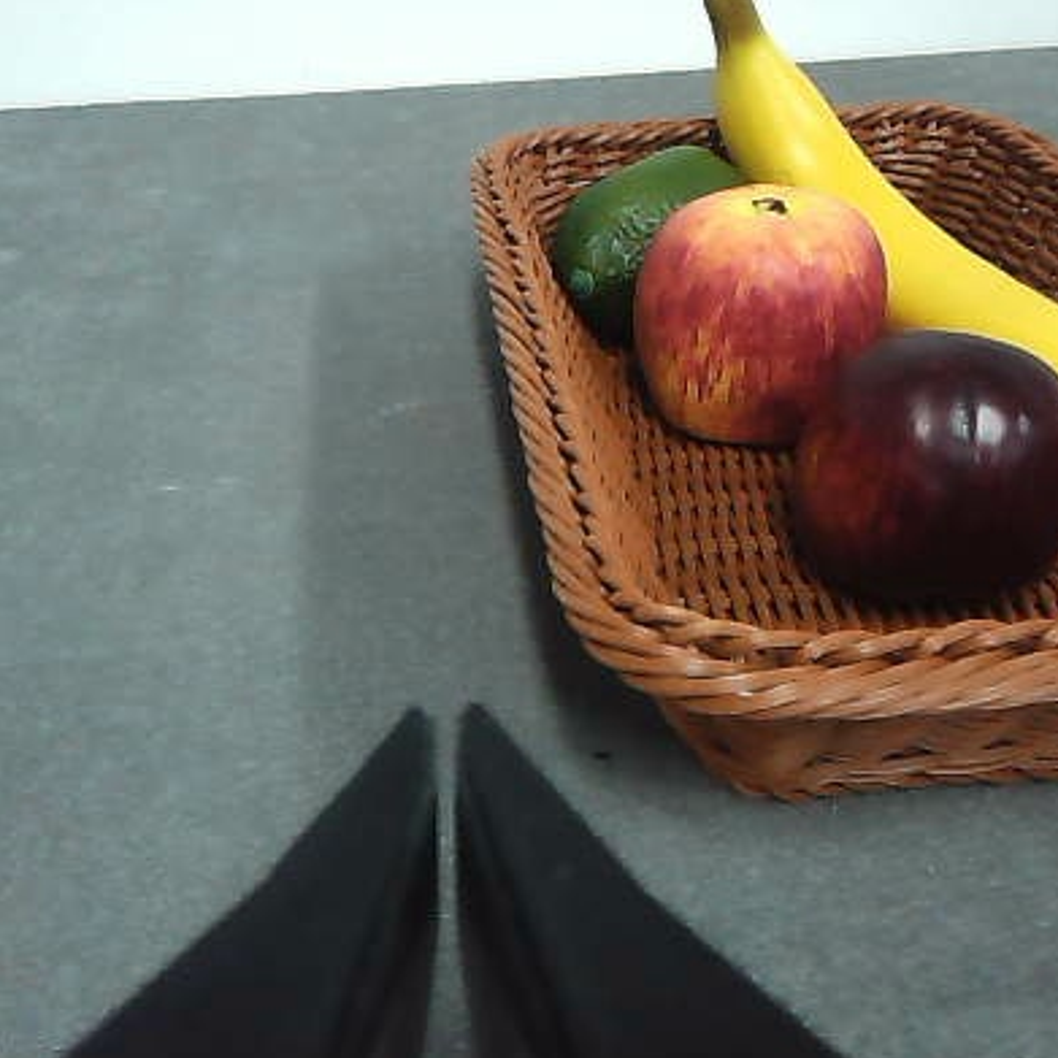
How wide must the gripper open to fit around the apple @ <761, 277>? Answer in centimetres. -> About 6.7 cm
Which would the camera see as farther away: the apple @ <761, 277> or the green fruit? -> The green fruit
From the camera, how far is the banana? Answer in centimetres. -> About 40.0 cm
